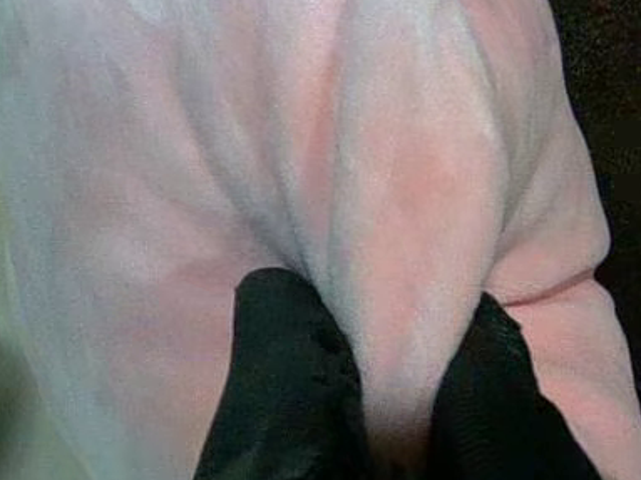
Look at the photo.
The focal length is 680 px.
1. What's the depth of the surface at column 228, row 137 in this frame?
Around 0.102 m.
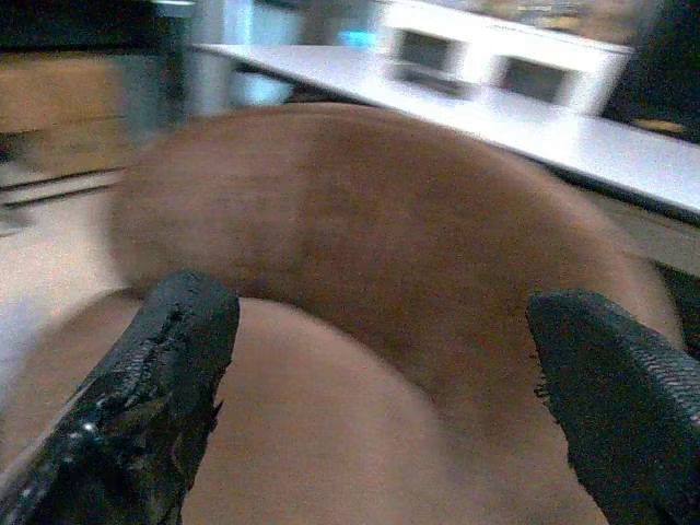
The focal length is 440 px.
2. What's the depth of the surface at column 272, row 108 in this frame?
Around 0.794 m.
